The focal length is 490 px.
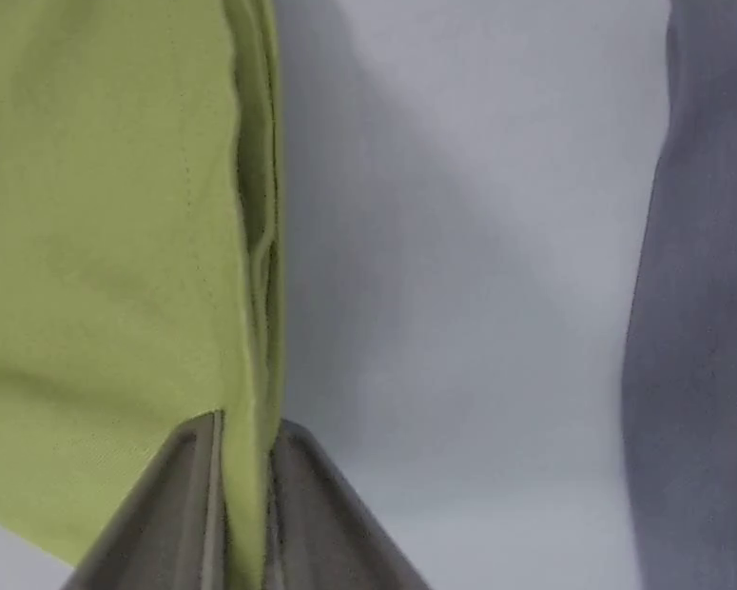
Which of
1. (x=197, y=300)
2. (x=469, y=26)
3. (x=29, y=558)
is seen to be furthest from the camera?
(x=29, y=558)

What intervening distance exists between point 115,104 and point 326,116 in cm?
6.5

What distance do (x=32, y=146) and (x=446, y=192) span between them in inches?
5.33

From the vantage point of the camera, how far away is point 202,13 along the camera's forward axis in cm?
10.3

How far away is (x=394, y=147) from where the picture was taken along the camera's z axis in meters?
0.10

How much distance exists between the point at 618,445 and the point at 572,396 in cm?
1.2

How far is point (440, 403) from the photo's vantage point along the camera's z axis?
99 mm

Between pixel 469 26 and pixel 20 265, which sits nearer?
pixel 469 26

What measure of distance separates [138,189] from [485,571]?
11.9 centimetres

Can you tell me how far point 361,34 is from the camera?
10.0 centimetres

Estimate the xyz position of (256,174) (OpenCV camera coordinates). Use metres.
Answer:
(-0.024, -0.026, 0.103)

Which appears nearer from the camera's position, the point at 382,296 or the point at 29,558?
the point at 382,296

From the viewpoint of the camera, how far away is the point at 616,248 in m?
0.09

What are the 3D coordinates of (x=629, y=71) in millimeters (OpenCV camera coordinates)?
(49, -37, 81)

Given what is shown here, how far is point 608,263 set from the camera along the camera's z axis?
86 millimetres

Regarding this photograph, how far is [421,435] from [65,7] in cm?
16.4

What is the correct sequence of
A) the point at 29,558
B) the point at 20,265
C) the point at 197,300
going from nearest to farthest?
the point at 197,300
the point at 20,265
the point at 29,558

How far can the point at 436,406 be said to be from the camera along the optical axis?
0.10 meters

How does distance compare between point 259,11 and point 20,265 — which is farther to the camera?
point 20,265

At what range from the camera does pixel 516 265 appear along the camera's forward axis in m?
0.09

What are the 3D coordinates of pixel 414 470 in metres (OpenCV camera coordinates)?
(0.010, 0.035, 0.102)

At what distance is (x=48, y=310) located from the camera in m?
0.13
